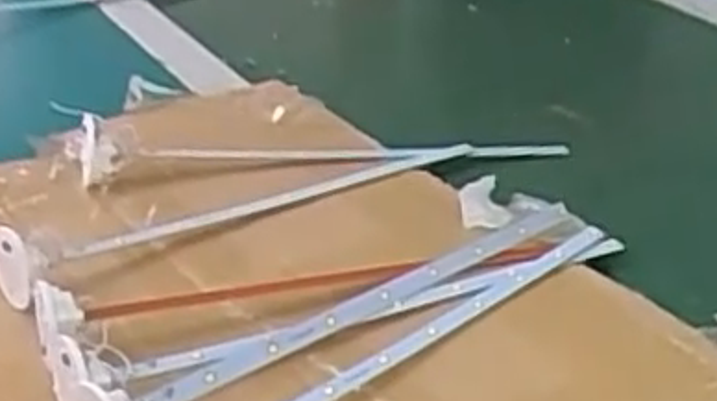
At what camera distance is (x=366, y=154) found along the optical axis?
730 millimetres

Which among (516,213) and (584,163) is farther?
(584,163)

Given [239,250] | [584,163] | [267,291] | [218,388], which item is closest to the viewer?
[218,388]

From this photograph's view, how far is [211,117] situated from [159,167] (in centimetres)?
10.1

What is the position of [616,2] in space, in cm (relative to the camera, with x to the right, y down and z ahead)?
(24.1, -18.5, 110.8)

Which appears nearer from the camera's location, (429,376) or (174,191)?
(429,376)

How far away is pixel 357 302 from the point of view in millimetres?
549

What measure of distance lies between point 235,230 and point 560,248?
0.17 metres

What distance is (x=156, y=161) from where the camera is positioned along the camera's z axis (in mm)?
693

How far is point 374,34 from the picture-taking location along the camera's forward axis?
132.2 cm

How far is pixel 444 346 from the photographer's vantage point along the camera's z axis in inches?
21.06

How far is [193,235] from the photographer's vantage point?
0.62 meters

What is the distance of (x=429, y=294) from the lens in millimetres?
564

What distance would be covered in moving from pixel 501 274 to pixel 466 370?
3.05 inches

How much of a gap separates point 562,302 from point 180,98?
13.08 inches

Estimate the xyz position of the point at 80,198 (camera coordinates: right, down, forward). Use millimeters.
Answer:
(-156, -1, 677)

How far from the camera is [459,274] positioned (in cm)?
57.8

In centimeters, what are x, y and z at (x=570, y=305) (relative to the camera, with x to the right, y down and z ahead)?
(10.1, 5.0, 56.3)

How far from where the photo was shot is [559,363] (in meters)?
0.52

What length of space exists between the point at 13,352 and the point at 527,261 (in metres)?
0.25

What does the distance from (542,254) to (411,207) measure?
9.5 centimetres

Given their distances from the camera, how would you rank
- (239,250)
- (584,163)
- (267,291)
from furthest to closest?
(584,163)
(239,250)
(267,291)

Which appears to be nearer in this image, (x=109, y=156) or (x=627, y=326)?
(x=627, y=326)
